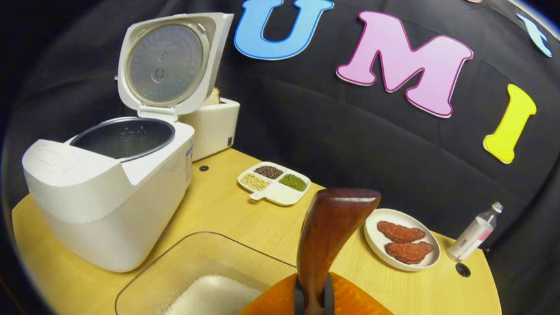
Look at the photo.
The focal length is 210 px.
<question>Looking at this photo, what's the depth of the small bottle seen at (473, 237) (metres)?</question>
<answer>0.275 m</answer>
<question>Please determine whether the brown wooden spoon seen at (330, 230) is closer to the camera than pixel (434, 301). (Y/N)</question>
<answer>Y</answer>
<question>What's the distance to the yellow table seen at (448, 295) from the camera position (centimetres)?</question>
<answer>20.5 cm</answer>
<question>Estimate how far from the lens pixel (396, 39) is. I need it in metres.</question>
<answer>0.434 m</answer>
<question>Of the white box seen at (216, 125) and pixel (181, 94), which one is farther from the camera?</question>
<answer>The white box seen at (216, 125)</answer>
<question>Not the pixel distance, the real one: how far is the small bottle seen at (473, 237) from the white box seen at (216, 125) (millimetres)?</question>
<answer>712 mm</answer>
